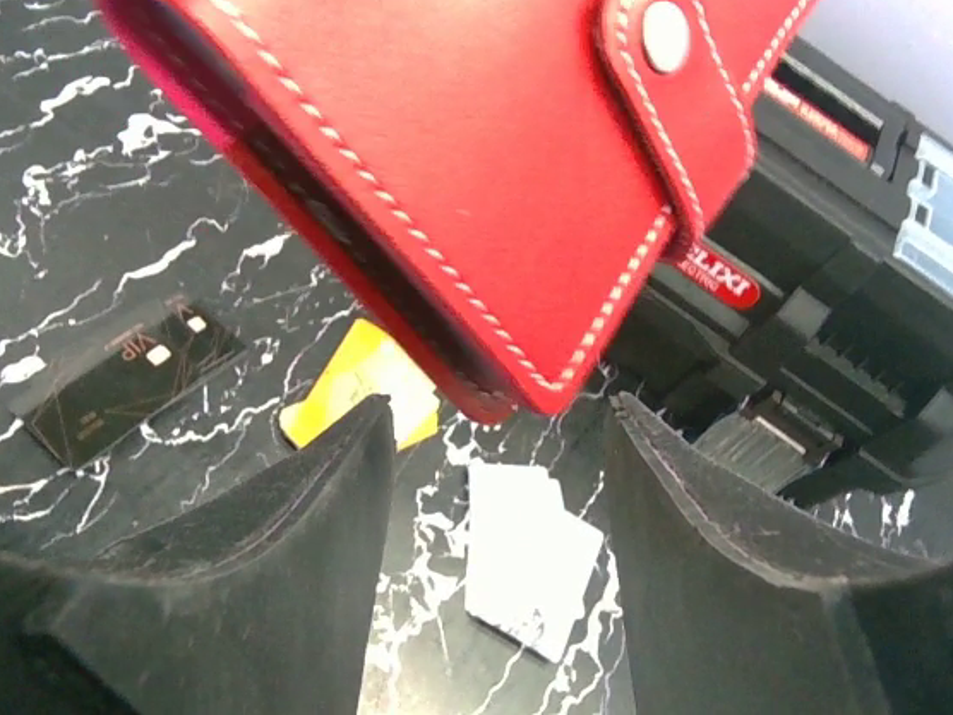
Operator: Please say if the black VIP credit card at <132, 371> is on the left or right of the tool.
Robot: left
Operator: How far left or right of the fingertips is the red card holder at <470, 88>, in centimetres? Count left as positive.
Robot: 0.2
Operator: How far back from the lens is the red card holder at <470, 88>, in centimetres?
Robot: 8.9
